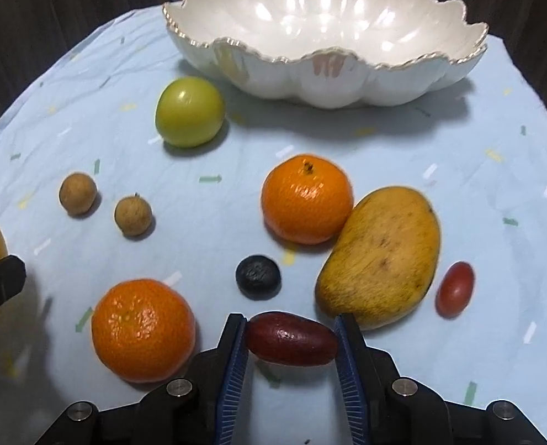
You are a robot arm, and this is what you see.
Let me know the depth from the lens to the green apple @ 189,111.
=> 199 mm
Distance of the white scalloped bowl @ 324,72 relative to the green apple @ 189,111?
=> 84 mm
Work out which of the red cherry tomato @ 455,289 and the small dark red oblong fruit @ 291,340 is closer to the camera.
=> The small dark red oblong fruit
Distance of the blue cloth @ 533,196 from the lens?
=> 186 mm
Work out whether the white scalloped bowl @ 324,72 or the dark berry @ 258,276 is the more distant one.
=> The white scalloped bowl
